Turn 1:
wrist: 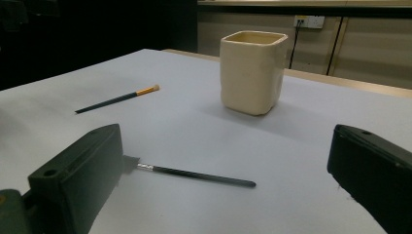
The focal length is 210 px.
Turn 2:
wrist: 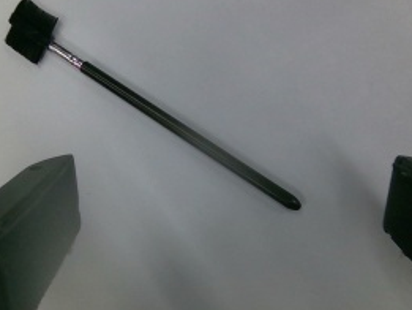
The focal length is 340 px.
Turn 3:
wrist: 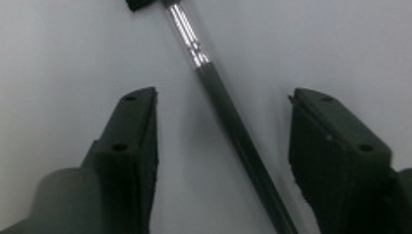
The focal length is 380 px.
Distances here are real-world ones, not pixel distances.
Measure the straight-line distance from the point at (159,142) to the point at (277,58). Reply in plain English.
The Euclidean distance from the point at (159,142) to the point at (277,58) measures 4.6 centimetres.
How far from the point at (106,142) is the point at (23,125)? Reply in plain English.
Taking depth into account, the point at (23,125) and the point at (106,142) are 7.0 centimetres apart.
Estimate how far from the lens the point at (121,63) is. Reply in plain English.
Seen from the camera, the point at (121,63) lies at a depth of 12.0 centimetres.
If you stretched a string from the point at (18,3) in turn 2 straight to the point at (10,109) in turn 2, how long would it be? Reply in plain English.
A string stretched from the point at (18,3) in turn 2 to the point at (10,109) in turn 2 would measure 5.3 centimetres.
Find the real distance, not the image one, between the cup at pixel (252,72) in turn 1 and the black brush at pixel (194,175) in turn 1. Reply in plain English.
Measured in 3D, the distance from the cup at pixel (252,72) in turn 1 to the black brush at pixel (194,175) in turn 1 is 15.7 centimetres.
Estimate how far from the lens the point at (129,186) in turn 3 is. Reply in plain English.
The camera is separated from the point at (129,186) in turn 3 by 7.1 centimetres.
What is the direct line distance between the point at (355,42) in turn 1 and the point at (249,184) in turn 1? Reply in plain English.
The 3D distance between the point at (355,42) in turn 1 and the point at (249,184) in turn 1 comes to 143.3 centimetres.
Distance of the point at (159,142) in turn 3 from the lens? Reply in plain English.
The distance from the camera to the point at (159,142) in turn 3 comes out to 12.3 centimetres.
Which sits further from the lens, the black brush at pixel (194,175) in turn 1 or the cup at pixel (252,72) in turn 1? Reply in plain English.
As for the cup at pixel (252,72) in turn 1 and the black brush at pixel (194,175) in turn 1, the farther away is the cup.
